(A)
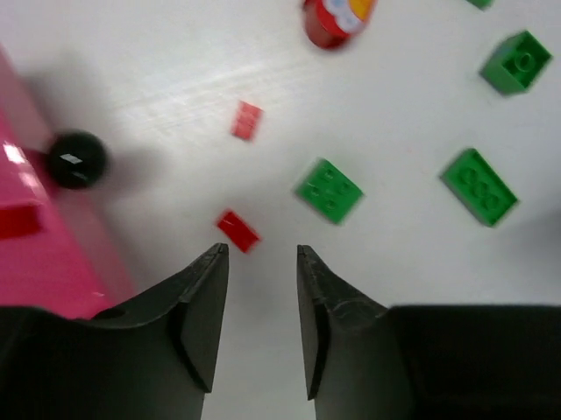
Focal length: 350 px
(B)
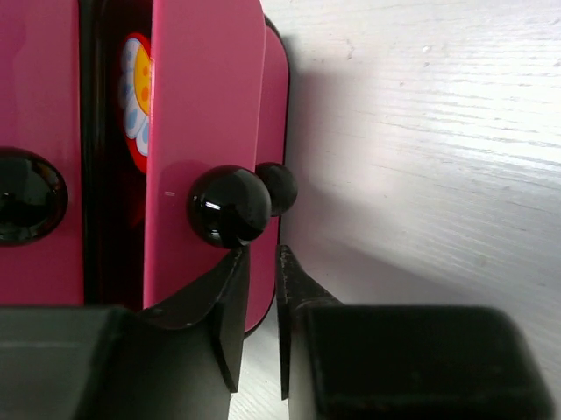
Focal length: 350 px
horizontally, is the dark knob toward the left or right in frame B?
left
